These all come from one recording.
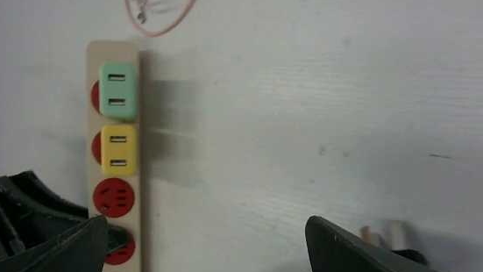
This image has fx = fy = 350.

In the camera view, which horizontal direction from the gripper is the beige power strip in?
left
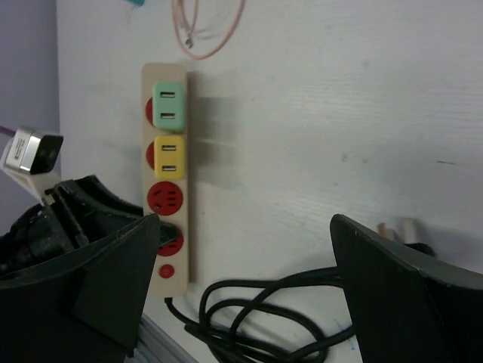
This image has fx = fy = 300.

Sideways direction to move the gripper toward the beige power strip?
left
